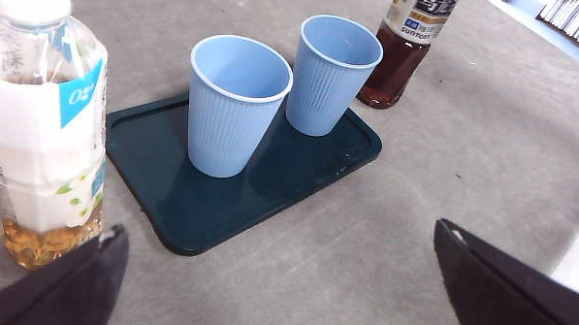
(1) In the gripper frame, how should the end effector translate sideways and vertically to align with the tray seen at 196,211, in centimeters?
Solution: Left 7.3 cm; down 12.3 cm.
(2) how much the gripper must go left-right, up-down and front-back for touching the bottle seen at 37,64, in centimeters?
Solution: Left 11.1 cm; up 2.8 cm; forward 9.2 cm.
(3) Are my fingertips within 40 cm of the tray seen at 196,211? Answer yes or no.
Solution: Yes.
